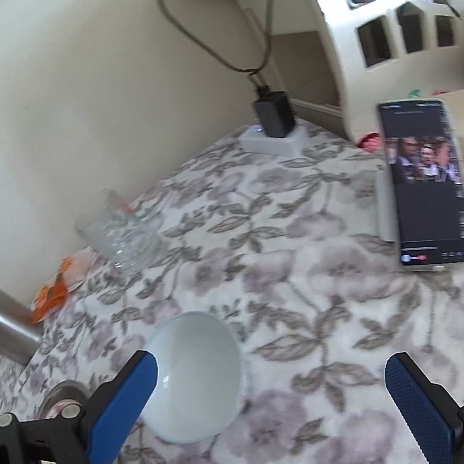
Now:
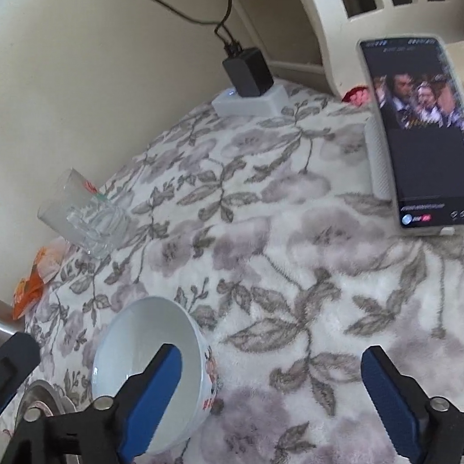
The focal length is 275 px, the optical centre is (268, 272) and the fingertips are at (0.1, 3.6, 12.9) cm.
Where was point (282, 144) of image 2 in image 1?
[303, 184]
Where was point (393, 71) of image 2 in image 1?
[403, 134]
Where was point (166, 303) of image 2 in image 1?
[210, 319]
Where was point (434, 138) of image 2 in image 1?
[432, 191]
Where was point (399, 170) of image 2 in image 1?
[402, 218]
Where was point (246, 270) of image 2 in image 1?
[273, 294]
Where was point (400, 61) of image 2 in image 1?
[409, 122]
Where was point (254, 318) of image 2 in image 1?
[279, 334]
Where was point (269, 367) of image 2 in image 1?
[291, 373]
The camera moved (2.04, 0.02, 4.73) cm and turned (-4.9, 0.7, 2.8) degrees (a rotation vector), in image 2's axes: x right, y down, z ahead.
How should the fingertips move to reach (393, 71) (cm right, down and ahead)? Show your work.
Match in image 1: (403, 134)
Lens distortion: too large to triangulate
Estimated depth ~ 15.0 cm
Right of the camera ~ 9.4 cm
Down from the camera ~ -15.2 cm
Offset = (right, down, depth) - fingertips = (9.4, -15.2, 15.0) - (0.1, 3.6, 12.9) = (9.3, -18.8, 2.1) cm
Between the fingers? no
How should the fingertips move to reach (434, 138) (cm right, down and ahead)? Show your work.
Match in image 1: (432, 191)
Lens distortion: too large to triangulate
Estimated depth ~ 15.4 cm
Right of the camera ~ 11.9 cm
Down from the camera ~ -9.6 cm
Offset = (right, down, depth) - fingertips = (11.9, -9.6, 15.4) - (0.1, 3.6, 12.9) = (11.8, -13.2, 2.5) cm
Between the fingers? no
